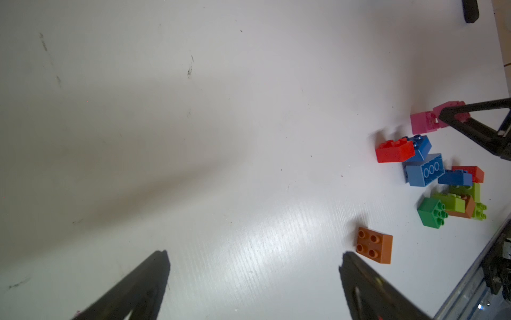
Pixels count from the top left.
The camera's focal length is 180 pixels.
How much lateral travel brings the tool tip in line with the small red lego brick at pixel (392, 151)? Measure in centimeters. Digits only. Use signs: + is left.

-19

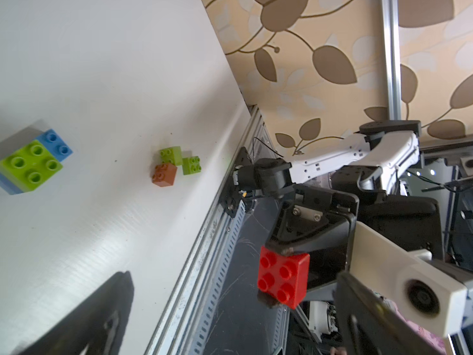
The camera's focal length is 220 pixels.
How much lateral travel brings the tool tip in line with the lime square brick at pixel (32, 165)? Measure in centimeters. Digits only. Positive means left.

18

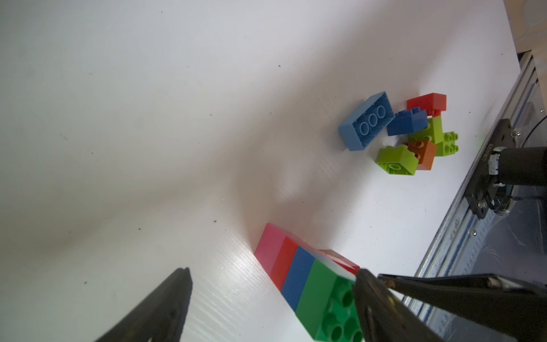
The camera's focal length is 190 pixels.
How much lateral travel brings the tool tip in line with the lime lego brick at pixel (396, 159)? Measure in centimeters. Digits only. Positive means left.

-14

